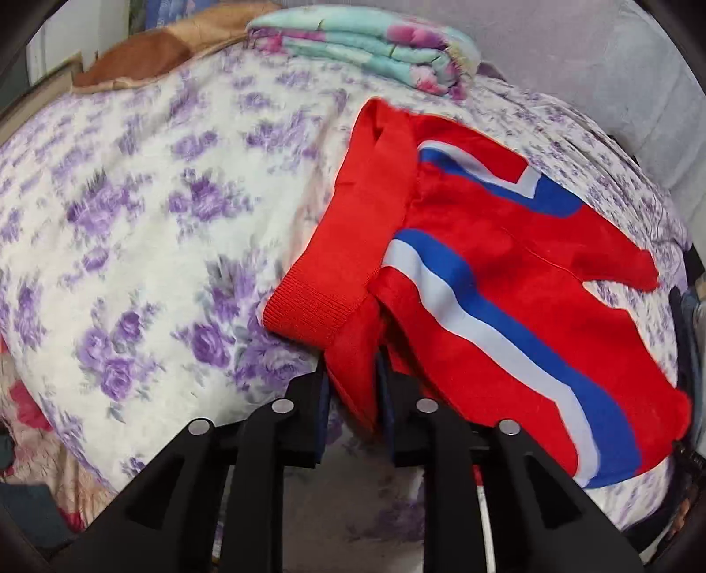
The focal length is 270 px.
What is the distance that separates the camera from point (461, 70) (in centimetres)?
30.3

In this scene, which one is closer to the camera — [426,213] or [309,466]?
[309,466]

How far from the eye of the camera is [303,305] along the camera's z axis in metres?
0.106

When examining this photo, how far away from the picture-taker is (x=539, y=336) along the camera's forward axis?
138 mm

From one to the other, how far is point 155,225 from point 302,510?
164 mm

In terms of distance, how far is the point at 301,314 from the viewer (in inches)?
4.17

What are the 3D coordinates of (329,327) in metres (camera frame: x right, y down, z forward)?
(-0.008, 0.015, 0.105)

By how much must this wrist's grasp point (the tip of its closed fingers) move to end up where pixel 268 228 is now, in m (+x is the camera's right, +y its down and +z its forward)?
(-0.045, -0.068, 0.010)

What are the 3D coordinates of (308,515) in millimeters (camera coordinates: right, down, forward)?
(-17, 90, 80)

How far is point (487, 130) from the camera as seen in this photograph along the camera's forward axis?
0.321 m

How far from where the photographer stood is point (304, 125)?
203 mm

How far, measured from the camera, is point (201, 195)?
145mm

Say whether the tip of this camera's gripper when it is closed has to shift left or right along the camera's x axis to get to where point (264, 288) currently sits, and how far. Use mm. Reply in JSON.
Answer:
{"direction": "left", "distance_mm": 40}

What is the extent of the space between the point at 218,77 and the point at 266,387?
39.2cm

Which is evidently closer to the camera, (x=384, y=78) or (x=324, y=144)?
(x=324, y=144)

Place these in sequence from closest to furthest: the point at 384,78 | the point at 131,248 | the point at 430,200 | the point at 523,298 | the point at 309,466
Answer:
the point at 309,466 < the point at 131,248 < the point at 523,298 < the point at 430,200 < the point at 384,78

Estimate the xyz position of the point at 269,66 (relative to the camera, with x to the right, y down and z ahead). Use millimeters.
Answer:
(-124, -340, 294)

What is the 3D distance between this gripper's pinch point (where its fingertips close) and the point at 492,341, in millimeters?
77

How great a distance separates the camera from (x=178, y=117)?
193 mm

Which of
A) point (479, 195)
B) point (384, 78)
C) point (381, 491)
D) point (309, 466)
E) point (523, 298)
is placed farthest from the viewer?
point (384, 78)

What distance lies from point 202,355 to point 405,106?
337 mm

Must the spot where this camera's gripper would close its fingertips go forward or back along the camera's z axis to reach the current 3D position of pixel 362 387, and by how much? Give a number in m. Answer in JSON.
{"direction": "back", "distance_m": 0.033}

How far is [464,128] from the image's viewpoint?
9.48 inches

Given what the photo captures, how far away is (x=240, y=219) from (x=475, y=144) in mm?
243

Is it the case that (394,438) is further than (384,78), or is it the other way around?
(384,78)

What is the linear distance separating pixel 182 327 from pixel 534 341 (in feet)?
0.622

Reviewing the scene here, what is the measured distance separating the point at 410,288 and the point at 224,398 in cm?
9.1
